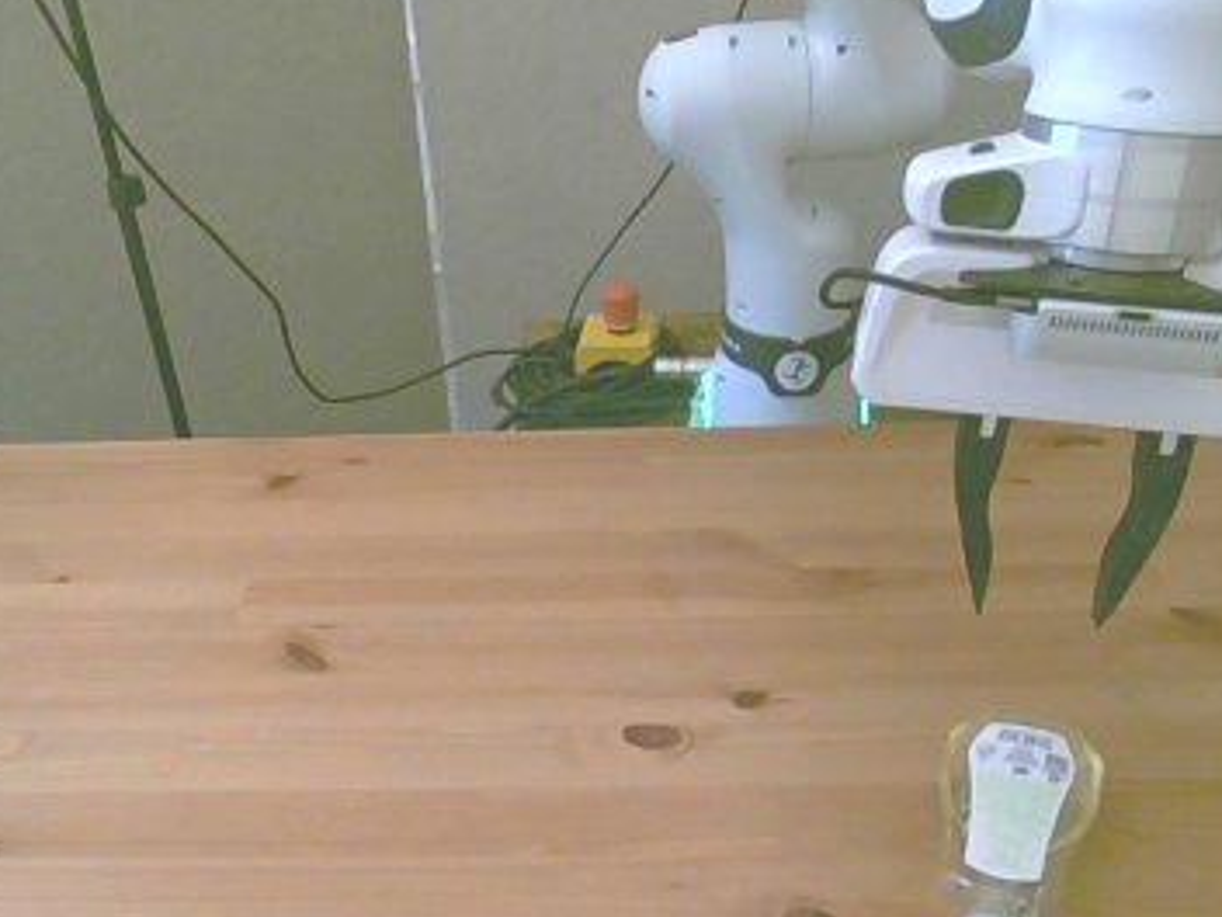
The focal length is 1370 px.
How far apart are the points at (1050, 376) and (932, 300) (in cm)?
5.9
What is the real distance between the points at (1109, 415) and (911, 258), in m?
0.110
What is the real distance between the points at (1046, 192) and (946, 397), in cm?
9.7
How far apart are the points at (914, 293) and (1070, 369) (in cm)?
7.3
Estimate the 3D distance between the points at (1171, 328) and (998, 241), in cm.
8.2
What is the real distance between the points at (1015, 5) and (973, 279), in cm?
10.8
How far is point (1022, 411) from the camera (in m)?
0.588
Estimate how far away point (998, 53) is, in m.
0.569
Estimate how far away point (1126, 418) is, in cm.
58.0
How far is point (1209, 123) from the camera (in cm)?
51.0
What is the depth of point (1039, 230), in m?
0.537
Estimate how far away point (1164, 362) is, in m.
0.568
